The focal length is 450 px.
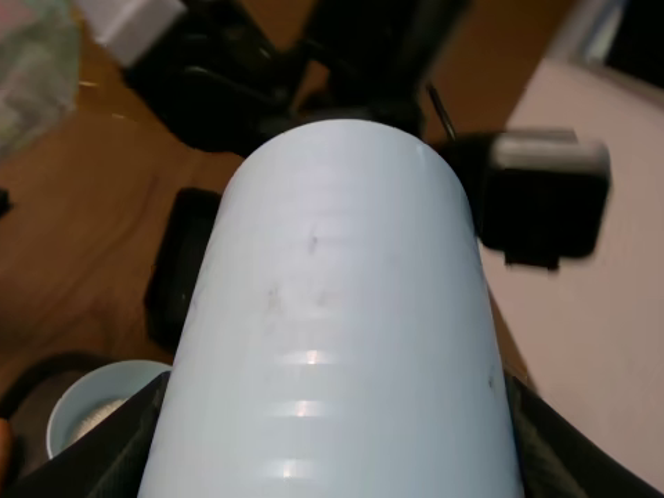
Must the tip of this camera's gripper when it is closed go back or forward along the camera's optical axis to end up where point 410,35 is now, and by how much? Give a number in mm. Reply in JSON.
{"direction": "forward", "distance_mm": 114}

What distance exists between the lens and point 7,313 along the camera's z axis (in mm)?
444

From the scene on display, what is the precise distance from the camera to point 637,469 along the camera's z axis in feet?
1.509

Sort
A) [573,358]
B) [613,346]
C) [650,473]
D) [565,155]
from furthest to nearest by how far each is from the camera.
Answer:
1. [573,358]
2. [613,346]
3. [650,473]
4. [565,155]

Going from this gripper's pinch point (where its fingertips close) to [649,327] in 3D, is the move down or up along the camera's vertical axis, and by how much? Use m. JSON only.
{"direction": "down", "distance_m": 0.051}

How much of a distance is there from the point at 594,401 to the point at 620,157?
1.080ft

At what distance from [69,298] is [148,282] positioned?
0.284ft

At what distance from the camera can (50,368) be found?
0.412 meters

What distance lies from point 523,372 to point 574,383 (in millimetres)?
87

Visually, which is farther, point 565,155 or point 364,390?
point 565,155

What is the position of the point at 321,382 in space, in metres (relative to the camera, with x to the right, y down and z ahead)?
(-0.002, 0.020, 0.068)

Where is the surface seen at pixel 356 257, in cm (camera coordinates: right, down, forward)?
(0.4, 0.2, 8.0)

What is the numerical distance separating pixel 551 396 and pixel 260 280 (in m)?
0.631

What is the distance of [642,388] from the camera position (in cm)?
48.0

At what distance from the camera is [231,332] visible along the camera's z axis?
78mm

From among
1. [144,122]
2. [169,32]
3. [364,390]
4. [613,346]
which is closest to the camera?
[364,390]

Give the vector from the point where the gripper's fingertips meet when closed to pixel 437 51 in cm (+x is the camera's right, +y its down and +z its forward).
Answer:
(5.3, -13.0, 12.3)

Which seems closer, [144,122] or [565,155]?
[565,155]

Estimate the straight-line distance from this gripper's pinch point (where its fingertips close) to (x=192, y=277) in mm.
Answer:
512

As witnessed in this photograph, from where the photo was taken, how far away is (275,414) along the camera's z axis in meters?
0.067

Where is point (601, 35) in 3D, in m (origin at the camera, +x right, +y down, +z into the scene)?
(0.468, -0.372, 0.782)

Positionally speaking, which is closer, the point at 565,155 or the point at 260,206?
the point at 260,206

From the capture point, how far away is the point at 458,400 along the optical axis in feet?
0.238

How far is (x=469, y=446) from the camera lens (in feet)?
0.227

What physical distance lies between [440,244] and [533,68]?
0.925m

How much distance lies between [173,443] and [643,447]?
1.788 feet

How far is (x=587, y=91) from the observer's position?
72.5 cm
